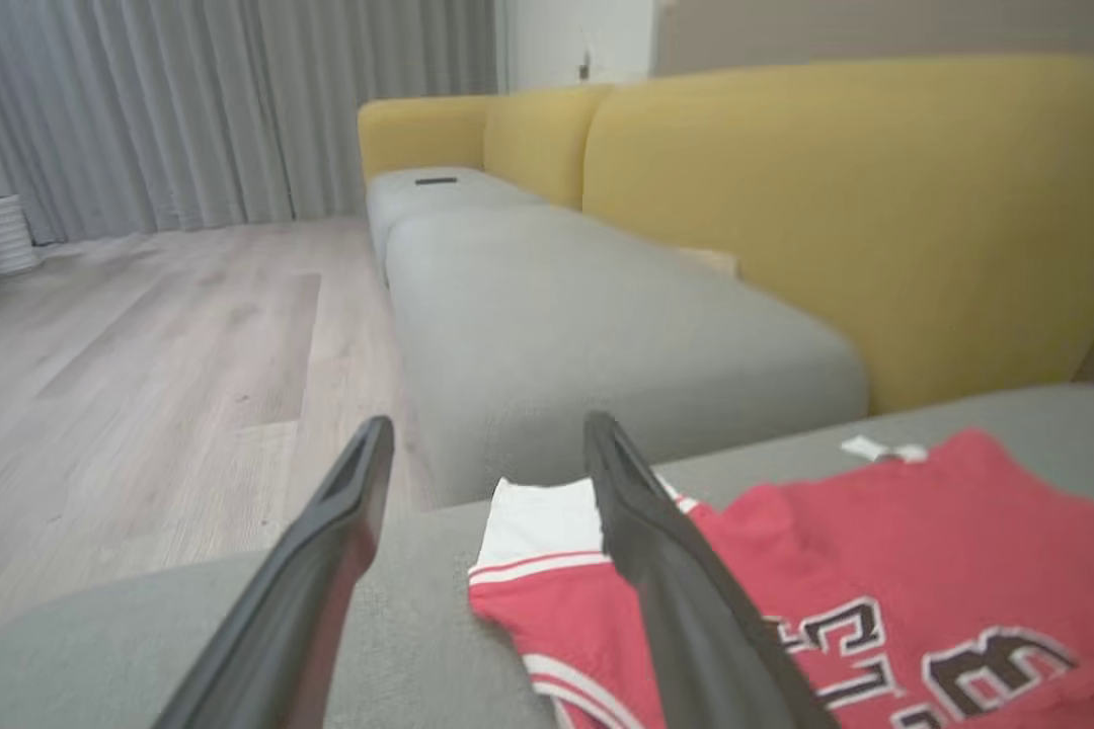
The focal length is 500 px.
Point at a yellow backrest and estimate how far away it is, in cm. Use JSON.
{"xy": [911, 185], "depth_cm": 59.9}
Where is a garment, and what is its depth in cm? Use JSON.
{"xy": [928, 570], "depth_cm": 27.4}
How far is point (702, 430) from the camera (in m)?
0.582
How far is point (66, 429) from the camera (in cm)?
115.9
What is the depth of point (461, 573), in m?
0.308
